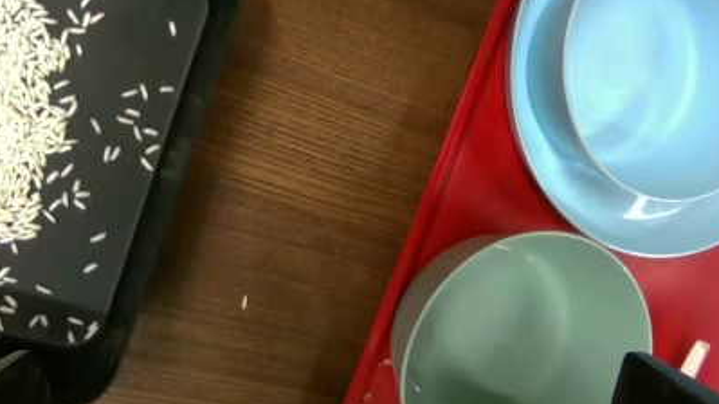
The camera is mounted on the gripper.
Question: How far is the fingertip position from the green bowl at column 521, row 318 in cm? No need to be exact.
Answer: 22 centimeters.

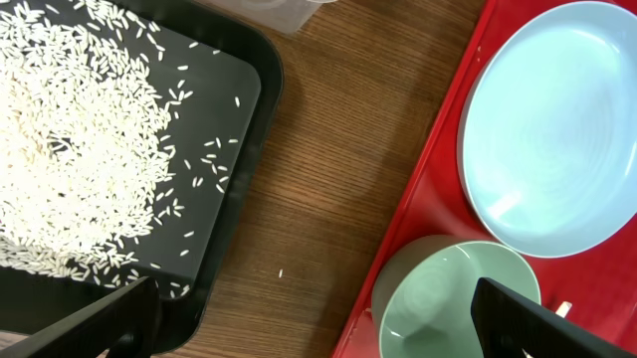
Question: How far is the fingertip position from the shallow black rectangular tray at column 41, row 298 in cm? No need to be exact.
Answer: 19 centimeters.

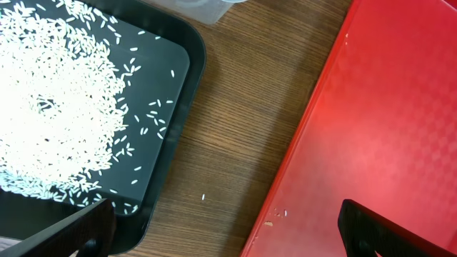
Question: How far is the fingertip position from the shallow black rectangular tray at column 29, row 214 in cm? No need to be exact.
Answer: 19 centimeters.

